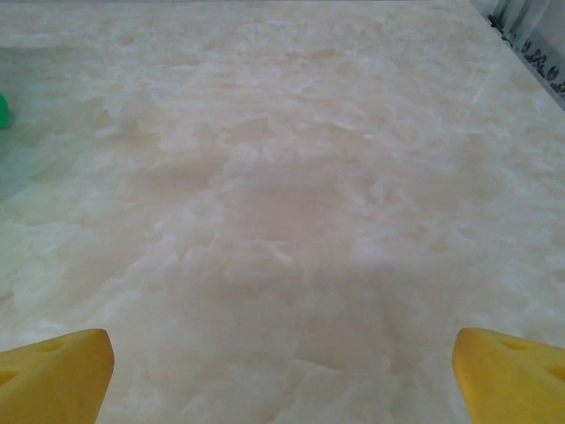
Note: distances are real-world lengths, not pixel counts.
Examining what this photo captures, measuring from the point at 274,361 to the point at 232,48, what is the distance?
281 millimetres

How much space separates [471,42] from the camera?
34.1cm

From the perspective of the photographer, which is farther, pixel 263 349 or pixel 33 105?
pixel 33 105

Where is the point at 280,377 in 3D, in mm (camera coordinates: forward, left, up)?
(157, 1, -74)

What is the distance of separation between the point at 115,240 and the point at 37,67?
8.28 inches

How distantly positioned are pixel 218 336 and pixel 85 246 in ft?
0.311

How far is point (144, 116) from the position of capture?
26.4 centimetres

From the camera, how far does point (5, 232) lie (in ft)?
0.656

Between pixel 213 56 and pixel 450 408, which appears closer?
pixel 450 408

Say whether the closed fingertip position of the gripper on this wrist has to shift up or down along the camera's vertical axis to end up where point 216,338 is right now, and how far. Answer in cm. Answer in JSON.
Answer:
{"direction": "down", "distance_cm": 2.4}

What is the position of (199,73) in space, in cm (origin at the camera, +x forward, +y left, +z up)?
(29.8, 7.1, 12.2)

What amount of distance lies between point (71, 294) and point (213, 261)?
7.4cm

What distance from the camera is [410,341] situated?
0.168m

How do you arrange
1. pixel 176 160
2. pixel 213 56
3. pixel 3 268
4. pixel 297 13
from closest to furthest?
1. pixel 3 268
2. pixel 176 160
3. pixel 213 56
4. pixel 297 13

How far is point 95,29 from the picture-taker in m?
0.340

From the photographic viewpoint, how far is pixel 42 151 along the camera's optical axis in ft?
0.784

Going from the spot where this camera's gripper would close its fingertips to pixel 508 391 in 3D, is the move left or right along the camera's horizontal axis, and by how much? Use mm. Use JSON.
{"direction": "right", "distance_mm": 48}

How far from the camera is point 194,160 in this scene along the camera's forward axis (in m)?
0.237

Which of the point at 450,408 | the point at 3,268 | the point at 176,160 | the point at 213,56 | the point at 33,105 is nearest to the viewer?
the point at 450,408

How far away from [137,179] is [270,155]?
0.294ft

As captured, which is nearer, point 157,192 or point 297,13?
point 157,192

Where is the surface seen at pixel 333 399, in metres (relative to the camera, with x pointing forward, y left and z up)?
(0.152, -0.022, -0.081)

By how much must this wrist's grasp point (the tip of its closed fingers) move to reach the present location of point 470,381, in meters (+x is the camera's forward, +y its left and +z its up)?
(-0.005, -0.048, -0.007)

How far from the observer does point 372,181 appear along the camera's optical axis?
9.02 inches

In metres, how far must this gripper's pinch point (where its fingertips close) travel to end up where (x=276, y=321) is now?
0.081

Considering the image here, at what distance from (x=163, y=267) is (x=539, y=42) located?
18.42 inches

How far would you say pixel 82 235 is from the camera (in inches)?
7.86
